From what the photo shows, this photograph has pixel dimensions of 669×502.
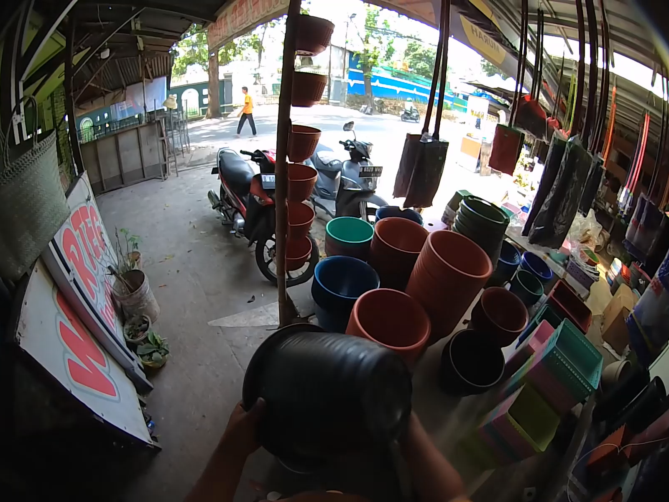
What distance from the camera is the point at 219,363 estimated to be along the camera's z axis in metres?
1.455

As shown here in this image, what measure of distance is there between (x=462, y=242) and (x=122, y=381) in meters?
1.862

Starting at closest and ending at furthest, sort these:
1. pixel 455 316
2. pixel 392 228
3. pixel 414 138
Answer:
pixel 414 138, pixel 455 316, pixel 392 228

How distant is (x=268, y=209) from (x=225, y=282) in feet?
2.521

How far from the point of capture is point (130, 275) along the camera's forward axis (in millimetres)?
1490

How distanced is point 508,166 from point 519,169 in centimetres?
486.6

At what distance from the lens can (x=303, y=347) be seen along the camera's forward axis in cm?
42.4

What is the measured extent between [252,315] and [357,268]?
103.8 cm

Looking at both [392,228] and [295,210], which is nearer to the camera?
[295,210]

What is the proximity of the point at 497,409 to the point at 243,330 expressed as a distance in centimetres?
162.9

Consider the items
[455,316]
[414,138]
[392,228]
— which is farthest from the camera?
[392,228]

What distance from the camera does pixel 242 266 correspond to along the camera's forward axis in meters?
2.326

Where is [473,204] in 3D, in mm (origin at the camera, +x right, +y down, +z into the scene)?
(706, -234, 1159)

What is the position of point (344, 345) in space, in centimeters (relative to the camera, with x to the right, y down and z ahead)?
(1.9, 16.4, 42.8)

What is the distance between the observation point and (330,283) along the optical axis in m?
1.247

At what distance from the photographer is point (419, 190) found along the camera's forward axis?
3.086 ft

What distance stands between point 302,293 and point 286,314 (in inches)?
6.39

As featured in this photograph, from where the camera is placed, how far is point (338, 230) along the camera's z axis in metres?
1.358

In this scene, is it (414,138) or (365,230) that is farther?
(365,230)

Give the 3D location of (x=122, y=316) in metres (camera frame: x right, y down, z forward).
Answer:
(-1.589, 0.489, 1.411)

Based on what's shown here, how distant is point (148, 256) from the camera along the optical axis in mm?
2188

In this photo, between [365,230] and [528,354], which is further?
[365,230]

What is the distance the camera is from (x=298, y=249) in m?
1.208
